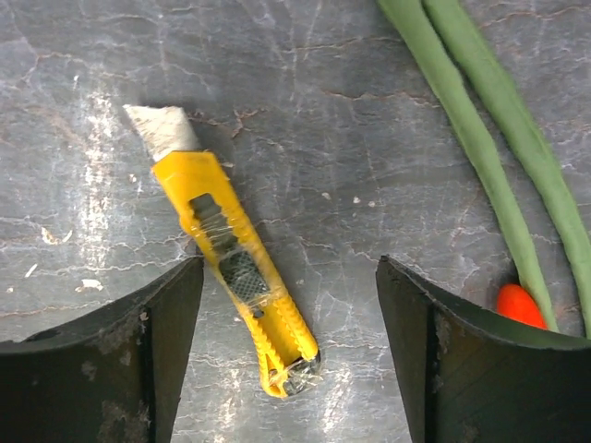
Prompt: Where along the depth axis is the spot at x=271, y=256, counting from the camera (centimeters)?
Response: Maybe 15.7 cm.

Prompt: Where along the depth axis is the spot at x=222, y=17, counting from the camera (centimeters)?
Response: Maybe 12.0 cm.

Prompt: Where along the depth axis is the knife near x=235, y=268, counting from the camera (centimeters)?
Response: Maybe 14.4 cm.

